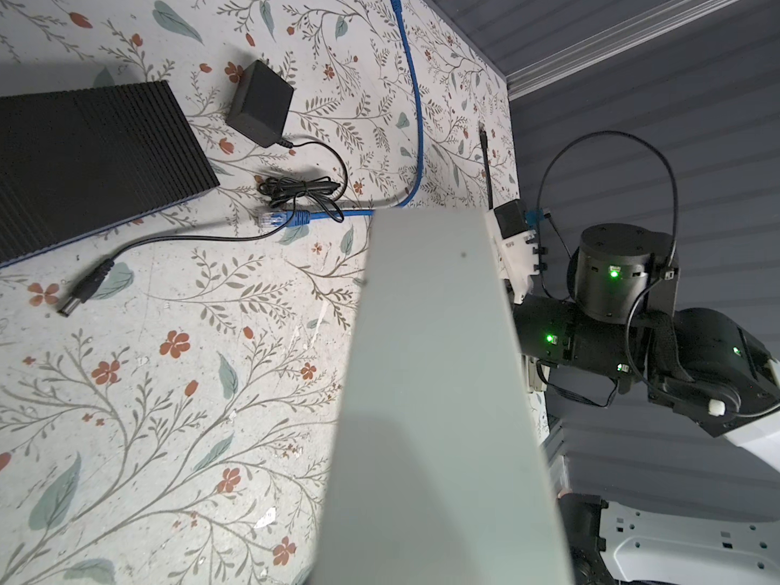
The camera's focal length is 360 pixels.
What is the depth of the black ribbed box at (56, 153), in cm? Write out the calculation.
True size ≈ 7.2 cm
Opposite edges: (50, 93), (65, 244)
Size in the image = √((65 − 50)² + (244 − 93)²) = 152 px
Depth = focal length × true size / size in the image = 360 × 7.2 / 152 = 17.1 cm
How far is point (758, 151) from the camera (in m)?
0.616
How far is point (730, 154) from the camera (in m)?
0.638
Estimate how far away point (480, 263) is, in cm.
7.1
